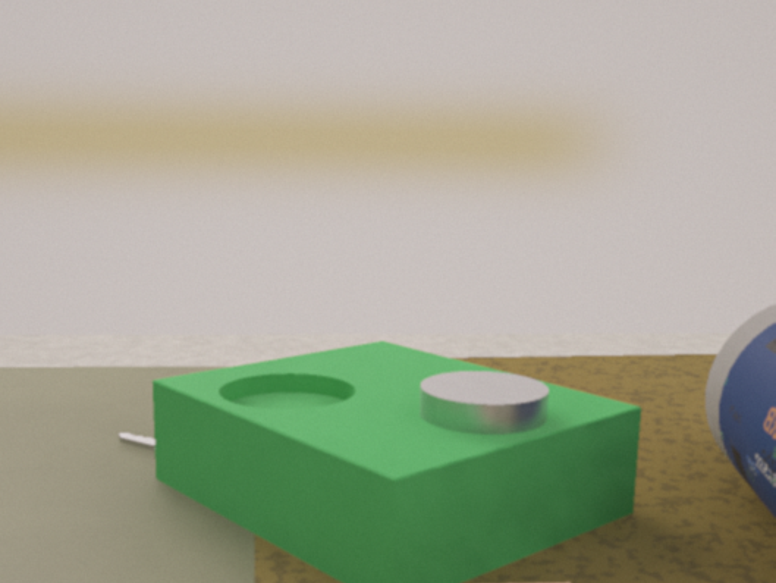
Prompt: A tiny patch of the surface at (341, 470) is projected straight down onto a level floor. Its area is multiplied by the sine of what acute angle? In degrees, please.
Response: 0

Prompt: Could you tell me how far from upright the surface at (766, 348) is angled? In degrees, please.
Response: 41

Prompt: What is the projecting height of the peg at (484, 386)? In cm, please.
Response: 1

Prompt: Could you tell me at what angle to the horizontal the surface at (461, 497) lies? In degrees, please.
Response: 90

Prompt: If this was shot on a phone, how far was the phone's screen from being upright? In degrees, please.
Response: 9

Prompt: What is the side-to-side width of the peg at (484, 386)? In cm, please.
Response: 4

